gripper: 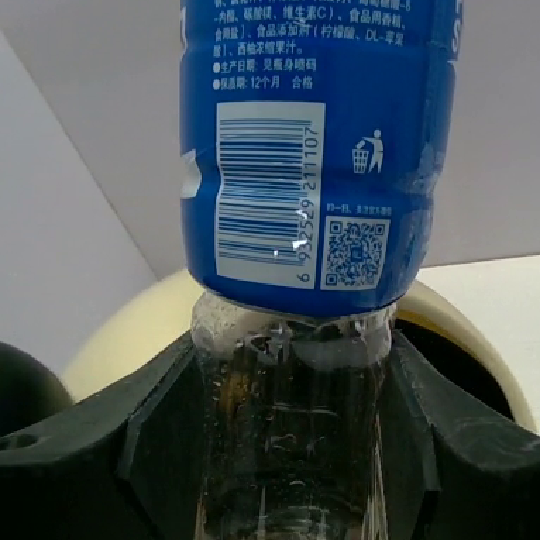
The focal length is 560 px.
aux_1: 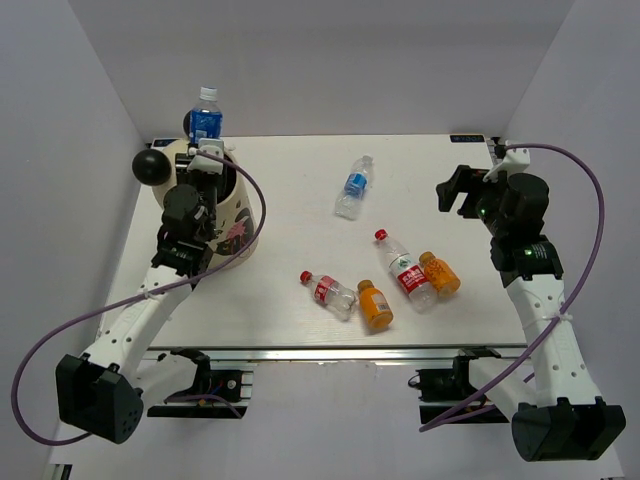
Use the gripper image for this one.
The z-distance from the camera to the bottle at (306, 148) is 99 mm.
